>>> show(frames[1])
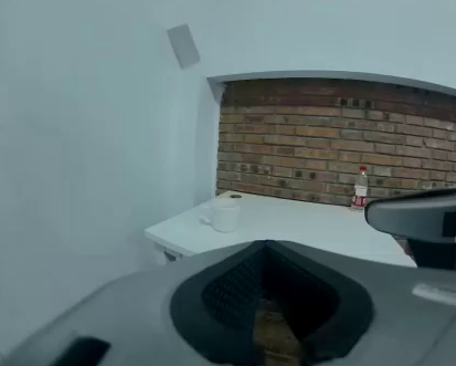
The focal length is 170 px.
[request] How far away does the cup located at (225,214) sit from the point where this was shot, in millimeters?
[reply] 526
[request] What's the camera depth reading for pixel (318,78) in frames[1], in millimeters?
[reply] 686
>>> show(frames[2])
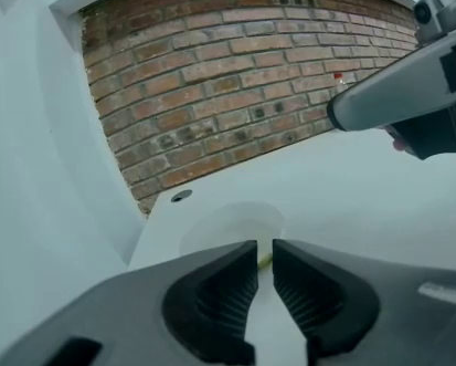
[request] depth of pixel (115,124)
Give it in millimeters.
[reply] 464
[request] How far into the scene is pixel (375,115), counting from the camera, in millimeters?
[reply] 63
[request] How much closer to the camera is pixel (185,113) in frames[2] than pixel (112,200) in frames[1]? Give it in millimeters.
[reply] 177
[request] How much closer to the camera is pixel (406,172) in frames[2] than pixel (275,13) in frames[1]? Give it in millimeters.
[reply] 350
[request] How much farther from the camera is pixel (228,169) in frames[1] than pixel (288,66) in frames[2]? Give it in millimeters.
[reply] 545
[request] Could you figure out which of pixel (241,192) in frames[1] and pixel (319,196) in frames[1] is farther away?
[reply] pixel (241,192) in frames[1]
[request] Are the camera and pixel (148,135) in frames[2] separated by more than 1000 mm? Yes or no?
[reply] No.
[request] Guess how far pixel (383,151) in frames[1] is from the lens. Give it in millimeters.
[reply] 598
